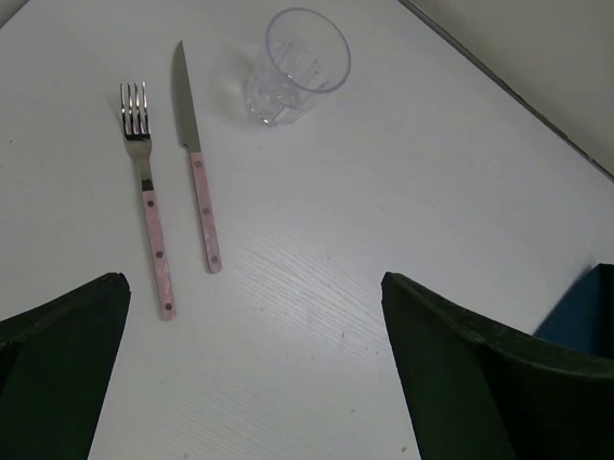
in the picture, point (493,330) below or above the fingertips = Below.
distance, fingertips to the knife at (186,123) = 29.7 centimeters.
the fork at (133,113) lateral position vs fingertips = Left by 12.0 centimeters.
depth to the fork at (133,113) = 39.2 centimeters.
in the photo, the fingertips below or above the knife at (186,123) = Below.
